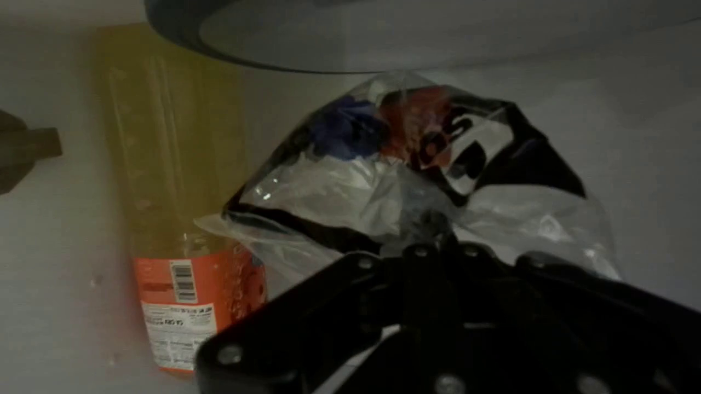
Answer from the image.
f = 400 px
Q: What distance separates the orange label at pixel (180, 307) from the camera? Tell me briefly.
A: 28 centimeters.
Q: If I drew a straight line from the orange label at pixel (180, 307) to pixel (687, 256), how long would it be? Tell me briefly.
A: approx 43 centimeters
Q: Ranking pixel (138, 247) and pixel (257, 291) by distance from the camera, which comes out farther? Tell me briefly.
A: Pixel (257, 291) lies farther out.
